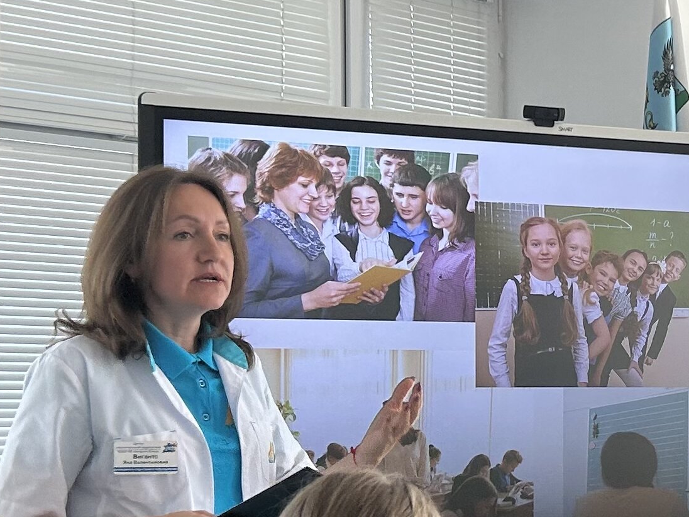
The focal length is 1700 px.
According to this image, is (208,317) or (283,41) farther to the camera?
(283,41)

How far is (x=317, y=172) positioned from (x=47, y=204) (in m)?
1.00

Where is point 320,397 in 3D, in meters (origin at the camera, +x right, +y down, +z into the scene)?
(-0.04, 0.27, 3.27)

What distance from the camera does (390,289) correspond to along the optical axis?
131 inches

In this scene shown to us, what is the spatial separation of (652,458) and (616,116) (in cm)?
145

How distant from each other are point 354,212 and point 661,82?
1.25m

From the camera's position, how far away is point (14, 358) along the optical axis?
13.2ft

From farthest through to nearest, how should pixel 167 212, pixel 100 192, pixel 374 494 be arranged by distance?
pixel 100 192
pixel 167 212
pixel 374 494

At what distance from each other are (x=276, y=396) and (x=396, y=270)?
350 mm

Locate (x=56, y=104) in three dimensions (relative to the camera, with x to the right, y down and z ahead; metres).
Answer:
(-0.66, -0.36, 4.11)

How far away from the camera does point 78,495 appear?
2.59m

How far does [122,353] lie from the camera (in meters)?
2.60

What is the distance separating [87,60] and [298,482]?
1.96 metres

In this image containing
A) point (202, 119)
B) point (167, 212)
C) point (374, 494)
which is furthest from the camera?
point (202, 119)

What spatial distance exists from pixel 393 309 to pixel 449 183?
0.29m

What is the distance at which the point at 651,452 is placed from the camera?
3.48 meters

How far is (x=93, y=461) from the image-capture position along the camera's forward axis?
2.58 metres

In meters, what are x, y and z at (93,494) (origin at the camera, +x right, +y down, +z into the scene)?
(-0.37, 0.35, 2.58)

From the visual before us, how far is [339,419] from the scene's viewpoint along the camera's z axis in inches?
129

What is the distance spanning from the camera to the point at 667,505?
349cm

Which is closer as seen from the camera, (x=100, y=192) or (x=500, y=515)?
(x=500, y=515)

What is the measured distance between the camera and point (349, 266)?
10.9 feet
